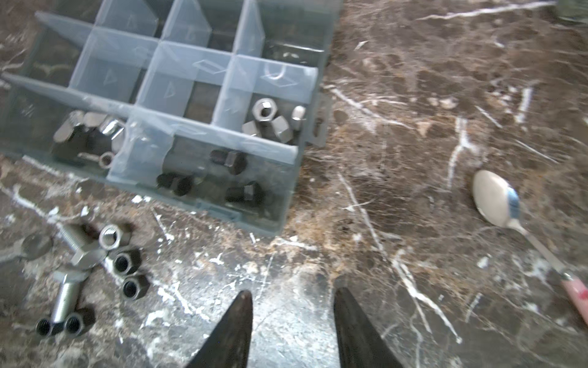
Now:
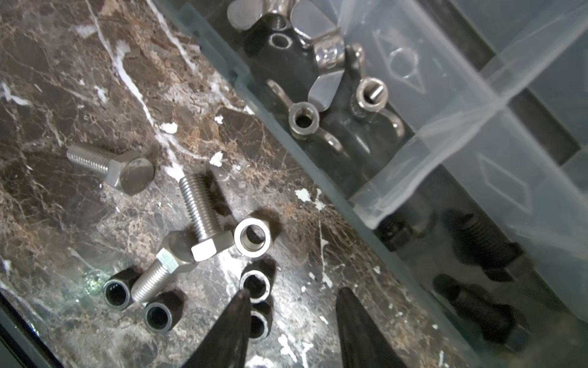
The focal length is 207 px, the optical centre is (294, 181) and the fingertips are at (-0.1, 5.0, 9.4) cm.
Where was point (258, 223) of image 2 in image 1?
[109, 227]
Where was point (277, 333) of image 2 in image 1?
[156, 289]
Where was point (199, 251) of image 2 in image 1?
[75, 258]
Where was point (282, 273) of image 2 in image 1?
[144, 250]
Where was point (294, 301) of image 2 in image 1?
[157, 262]
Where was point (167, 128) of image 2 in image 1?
[53, 212]
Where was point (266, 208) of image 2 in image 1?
[120, 219]
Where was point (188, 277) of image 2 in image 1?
[91, 290]
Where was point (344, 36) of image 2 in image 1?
[114, 114]
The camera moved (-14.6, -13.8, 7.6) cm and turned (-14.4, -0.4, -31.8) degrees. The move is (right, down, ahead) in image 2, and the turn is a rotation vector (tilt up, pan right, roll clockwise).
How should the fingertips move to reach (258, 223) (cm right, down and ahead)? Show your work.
Same point in image 1: (109, 227)
Lens distortion: small
With the camera's turn undone = (109, 227) rotated by (14.4, 0.4, 31.8) degrees = (122, 70)
Disparity in y = 70 - 223 = -153 px
Pixels from centre = 70 - 181 = -111 px
Depth = (focal length × move down - pixels from centre × move ahead) / disparity = (207 × (-13.8) - (-111) × 7.6) / (-153) = (-2856.6 - (-843.6)) / (-153) = -2013 / (-153) = 13.2 cm
Right of the camera ≈ -2.3 cm
Down from the camera ≈ 2.5 cm
From the fingertips = (right, down, depth) - fingertips = (-2.3, 2.5, 13.2) - (-0.1, 5.0, 9.4) = (-2.2, -2.5, 3.8) cm
Between the fingers? no
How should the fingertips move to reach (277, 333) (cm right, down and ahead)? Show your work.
Same point in image 1: (156, 289)
Lens distortion: small
With the camera's turn undone = (156, 289) rotated by (14.4, 0.4, 31.8) degrees = (144, 151)
Disparity in y = 151 - 333 = -182 px
Pixels from centre = 151 - 181 = -30 px
Depth = (focal length × move down - pixels from centre × move ahead) / disparity = (207 × (-13.8) - (-30) × 7.6) / (-182) = (-2856.6 - (-228)) / (-182) = -2628.6 / (-182) = 14.4 cm
Right of the camera ≈ -1.1 cm
Down from the camera ≈ 9.8 cm
From the fingertips = (right, down, depth) - fingertips = (-1.1, 9.8, 14.4) - (-0.1, 5.0, 9.4) = (-1.0, 4.8, 5.0) cm
Between the fingers? no
